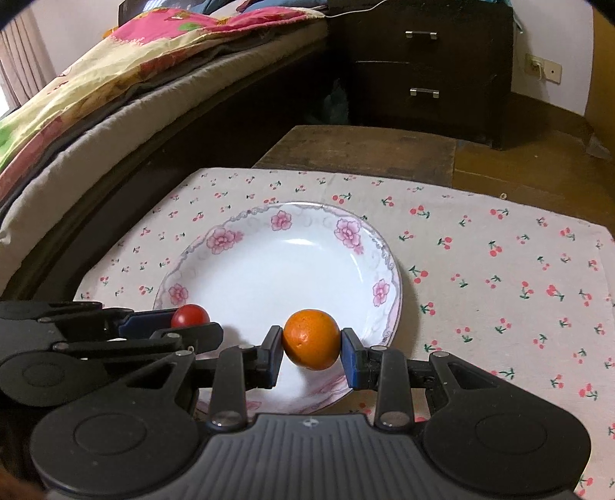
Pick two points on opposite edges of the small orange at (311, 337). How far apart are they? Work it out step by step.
Real size ≈ 2.9 cm
Edge pixels: (311, 309), (311, 369)
Size in the image = 369 − 309 = 60 px
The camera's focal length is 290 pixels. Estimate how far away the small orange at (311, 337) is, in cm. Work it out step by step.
Distance from the camera = focal length × real size / size in the image = 290 × 2.9 / 60 = 14.0 cm
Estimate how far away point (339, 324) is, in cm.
19.5
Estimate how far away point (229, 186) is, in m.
0.35
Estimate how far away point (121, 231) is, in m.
0.33
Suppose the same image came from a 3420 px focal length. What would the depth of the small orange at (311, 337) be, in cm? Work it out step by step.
Distance from the camera = focal length × real size / size in the image = 3420 × 2.9 / 60 = 165.3 cm
